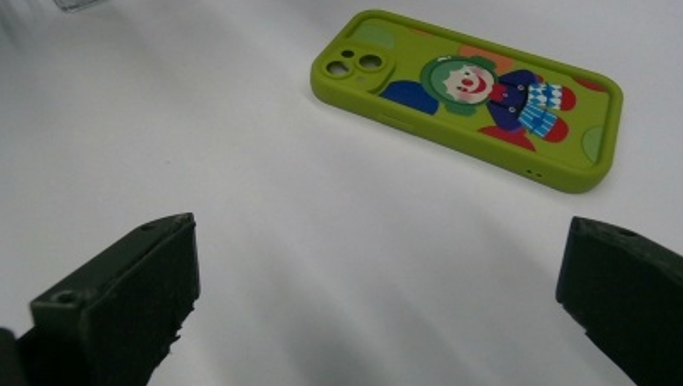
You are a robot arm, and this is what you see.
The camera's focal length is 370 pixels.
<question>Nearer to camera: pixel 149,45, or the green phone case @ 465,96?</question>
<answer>the green phone case @ 465,96</answer>
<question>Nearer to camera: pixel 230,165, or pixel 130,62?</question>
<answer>pixel 230,165</answer>
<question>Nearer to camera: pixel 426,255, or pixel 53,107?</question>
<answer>pixel 426,255</answer>
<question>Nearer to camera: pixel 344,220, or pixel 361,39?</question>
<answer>pixel 344,220</answer>
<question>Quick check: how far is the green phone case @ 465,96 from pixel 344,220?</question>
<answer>0.090 m</answer>
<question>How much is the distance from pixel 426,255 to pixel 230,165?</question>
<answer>0.100 m</answer>
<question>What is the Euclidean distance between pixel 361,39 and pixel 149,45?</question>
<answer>0.133 m</answer>
